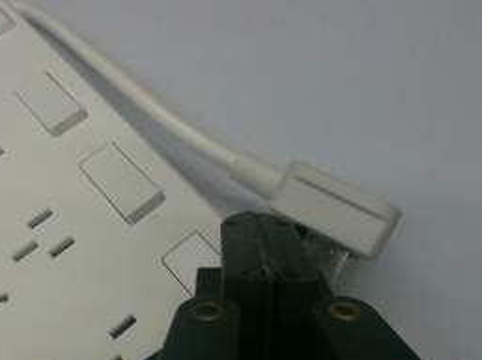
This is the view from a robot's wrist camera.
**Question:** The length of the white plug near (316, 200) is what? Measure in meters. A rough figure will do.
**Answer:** approx. 0.05 m

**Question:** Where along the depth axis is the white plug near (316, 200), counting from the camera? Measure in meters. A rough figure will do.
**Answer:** approx. 0.12 m

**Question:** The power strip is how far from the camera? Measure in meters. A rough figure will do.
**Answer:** approx. 0.13 m

